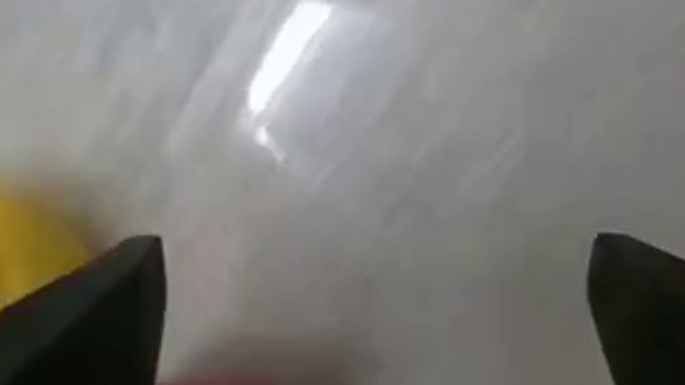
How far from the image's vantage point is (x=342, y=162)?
220mm

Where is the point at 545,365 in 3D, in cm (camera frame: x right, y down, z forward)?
(5.7, 4.9, 21.9)

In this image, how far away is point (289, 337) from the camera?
8.80 inches

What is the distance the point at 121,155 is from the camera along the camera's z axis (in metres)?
0.225

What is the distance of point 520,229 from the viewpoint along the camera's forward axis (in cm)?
21.8

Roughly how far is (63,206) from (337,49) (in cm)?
9.7

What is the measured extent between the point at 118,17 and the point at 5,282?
0.283 ft

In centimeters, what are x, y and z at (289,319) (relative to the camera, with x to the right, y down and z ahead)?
(-1.6, 3.7, 22.3)

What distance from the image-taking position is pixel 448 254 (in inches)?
8.64

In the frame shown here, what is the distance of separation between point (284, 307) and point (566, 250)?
83 millimetres

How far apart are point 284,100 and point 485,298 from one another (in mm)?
82

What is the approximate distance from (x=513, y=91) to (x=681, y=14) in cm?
5.2

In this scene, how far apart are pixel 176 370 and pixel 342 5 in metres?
0.120

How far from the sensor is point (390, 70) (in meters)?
0.218

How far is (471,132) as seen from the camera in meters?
0.218

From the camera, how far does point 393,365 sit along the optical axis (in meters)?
0.222

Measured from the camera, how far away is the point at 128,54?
0.224m

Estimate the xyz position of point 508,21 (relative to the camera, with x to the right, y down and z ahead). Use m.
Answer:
(0.048, -0.050, 0.216)
